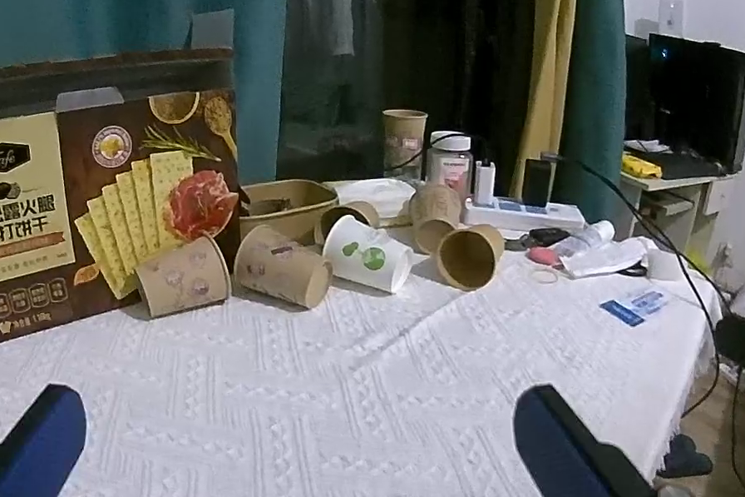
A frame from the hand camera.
> Is the food box at (65, 174) less likely than the brown paper cup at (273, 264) to fit entirely within the robot hand?
(a) yes
(b) no
(a) yes
> To centre the food box at (65, 174) in a zoomed-in view, which direction should the image itself be dragged, right or left?
(a) left
(b) right
(b) right
